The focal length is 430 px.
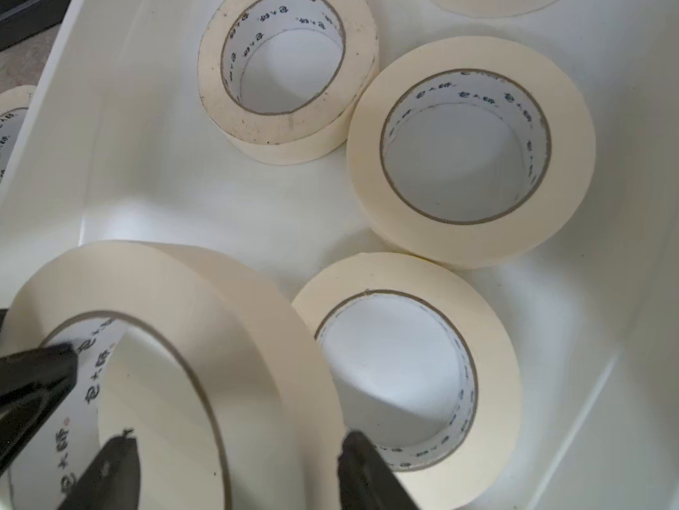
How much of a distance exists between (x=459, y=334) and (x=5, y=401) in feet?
0.639

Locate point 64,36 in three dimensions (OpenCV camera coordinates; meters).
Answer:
(-0.162, -0.121, 0.217)

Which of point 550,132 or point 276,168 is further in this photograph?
point 276,168

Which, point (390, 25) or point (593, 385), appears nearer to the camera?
point (593, 385)

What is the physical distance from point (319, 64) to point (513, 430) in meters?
0.226

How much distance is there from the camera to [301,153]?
269 millimetres

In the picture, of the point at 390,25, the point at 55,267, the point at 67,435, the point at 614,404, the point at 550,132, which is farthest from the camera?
the point at 390,25

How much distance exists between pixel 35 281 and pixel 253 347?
0.075 meters

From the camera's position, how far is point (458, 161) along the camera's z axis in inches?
11.04

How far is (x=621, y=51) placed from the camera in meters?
0.280

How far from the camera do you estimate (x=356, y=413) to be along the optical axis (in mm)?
267

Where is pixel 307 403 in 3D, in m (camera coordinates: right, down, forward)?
(-0.009, 0.033, 0.110)

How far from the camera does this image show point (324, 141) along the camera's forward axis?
26.6cm

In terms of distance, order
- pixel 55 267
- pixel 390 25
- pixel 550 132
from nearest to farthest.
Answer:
pixel 55 267
pixel 550 132
pixel 390 25

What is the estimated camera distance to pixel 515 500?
0.803ft

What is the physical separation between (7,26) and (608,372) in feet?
1.514

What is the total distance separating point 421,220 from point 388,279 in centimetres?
3.3

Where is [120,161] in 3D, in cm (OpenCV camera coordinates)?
(-15.8, -6.2, 28.2)

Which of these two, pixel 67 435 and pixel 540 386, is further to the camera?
pixel 540 386

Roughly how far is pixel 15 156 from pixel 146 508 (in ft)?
0.632

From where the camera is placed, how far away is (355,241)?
279 mm

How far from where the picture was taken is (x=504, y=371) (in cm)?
23.0

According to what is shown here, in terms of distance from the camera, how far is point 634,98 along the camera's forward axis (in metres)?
0.273
